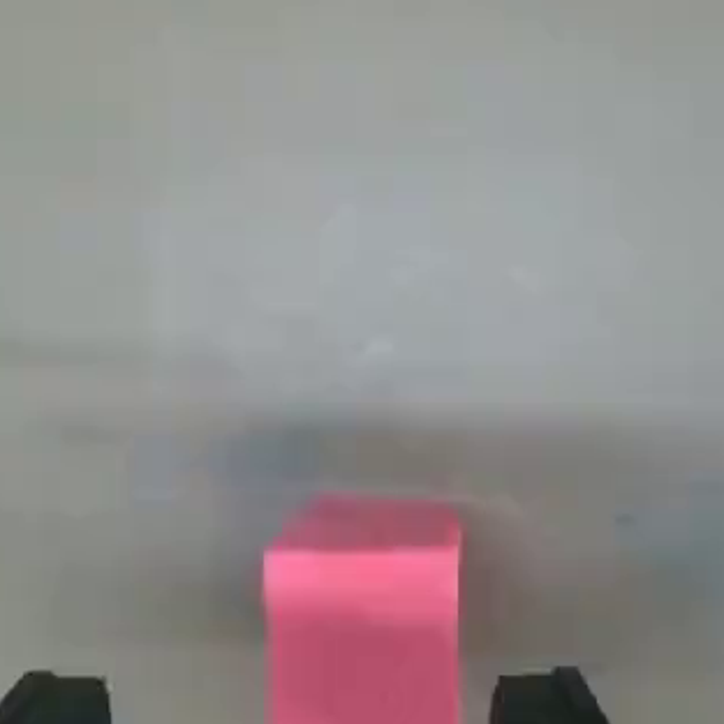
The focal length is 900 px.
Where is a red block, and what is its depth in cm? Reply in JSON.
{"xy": [362, 614], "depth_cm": 27.1}
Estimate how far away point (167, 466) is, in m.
0.397
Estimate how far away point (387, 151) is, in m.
0.384
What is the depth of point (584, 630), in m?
0.392
